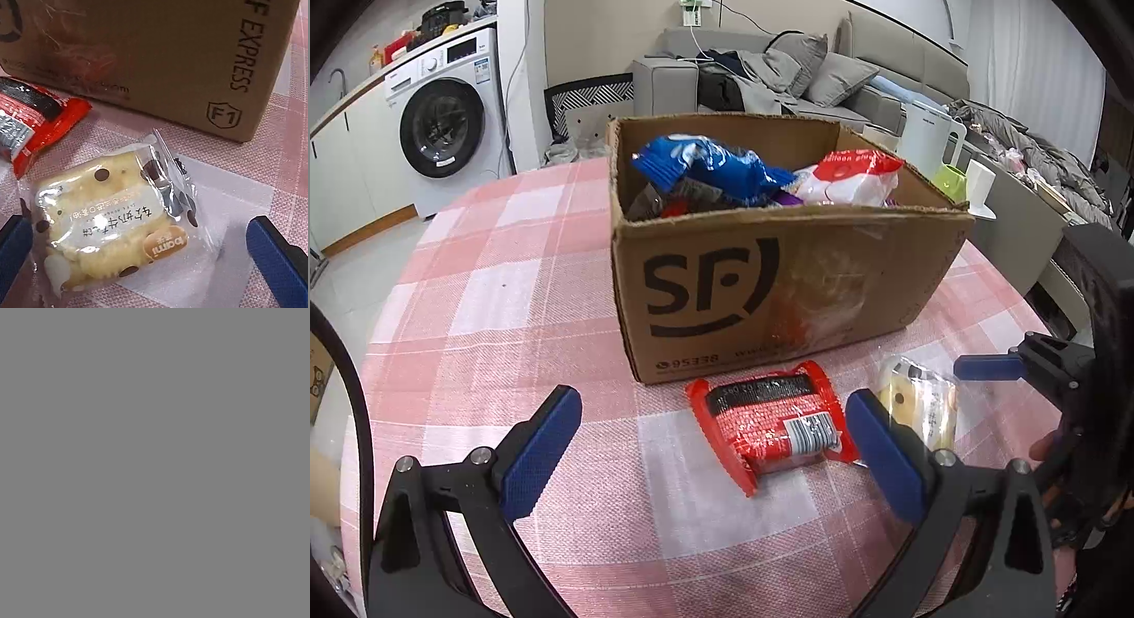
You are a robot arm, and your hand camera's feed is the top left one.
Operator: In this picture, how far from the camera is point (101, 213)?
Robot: 4.3 in
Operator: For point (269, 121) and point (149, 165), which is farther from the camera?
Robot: point (269, 121)
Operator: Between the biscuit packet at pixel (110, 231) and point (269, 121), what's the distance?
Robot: 4.8 in
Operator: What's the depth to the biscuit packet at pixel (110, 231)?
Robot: 4.1 in
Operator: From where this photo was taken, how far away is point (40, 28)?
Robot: 5.1 in
